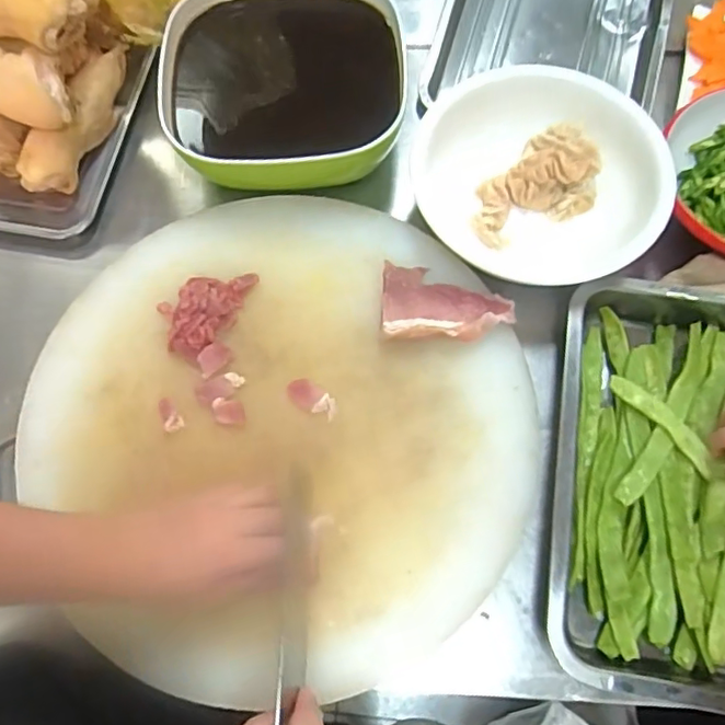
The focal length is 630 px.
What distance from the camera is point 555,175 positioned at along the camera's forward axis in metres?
0.648

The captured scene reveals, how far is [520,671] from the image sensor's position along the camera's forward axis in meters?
0.528

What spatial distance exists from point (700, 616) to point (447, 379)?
0.281 meters

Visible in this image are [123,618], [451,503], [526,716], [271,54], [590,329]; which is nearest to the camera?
[123,618]

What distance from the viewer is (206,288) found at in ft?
1.981

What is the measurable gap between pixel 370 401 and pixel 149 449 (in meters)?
0.203

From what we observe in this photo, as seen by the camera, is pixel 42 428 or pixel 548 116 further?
pixel 548 116

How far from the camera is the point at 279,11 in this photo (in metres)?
0.709

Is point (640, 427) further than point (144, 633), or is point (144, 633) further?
point (640, 427)

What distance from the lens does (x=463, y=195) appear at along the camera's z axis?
68.1 centimetres

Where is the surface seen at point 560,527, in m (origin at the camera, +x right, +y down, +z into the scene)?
(0.164, 0.137, 0.521)

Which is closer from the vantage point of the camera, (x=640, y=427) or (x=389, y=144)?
(x=640, y=427)

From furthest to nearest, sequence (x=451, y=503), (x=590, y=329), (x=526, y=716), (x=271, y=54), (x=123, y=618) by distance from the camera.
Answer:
(x=526, y=716) → (x=271, y=54) → (x=590, y=329) → (x=451, y=503) → (x=123, y=618)

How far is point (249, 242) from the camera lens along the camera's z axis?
0.641 m

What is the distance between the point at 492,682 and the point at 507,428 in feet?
0.701

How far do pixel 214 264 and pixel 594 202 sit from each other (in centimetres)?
40.6

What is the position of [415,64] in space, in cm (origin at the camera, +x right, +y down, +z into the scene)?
(6.5, -36.4, 76.4)

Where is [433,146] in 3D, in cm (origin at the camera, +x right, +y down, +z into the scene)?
(7.4, -22.5, 65.4)

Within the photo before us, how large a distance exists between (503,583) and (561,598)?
2.23 inches

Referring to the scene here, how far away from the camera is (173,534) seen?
465mm

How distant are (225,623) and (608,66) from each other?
0.746 m

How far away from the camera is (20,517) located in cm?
41.9

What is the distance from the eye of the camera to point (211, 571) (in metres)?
0.470
